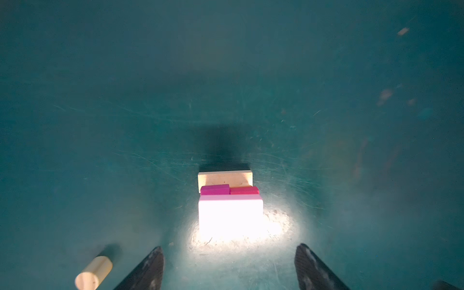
Prompt: From the camera's viewpoint, should the pink block at pixel column 221, row 189 be moved left or right to close the sideways gap to the tan cylinder at pixel column 92, row 275?
a: right b: left
Response: b: left

Prompt: Would shifting the pink block at pixel column 221, row 189 a little to the left in the picture bring it closer to the tan cylinder at pixel column 92, row 275 there?
a: yes b: no
Response: a: yes

Prompt: Ranked by vertical place in the image, with rank 1 nearest the top edge, which of the tan cylinder at pixel column 92, row 275 or the pink block at pixel column 221, row 189 has the lower-numbered rank?
a: the pink block b: the tan cylinder
Response: a: the pink block

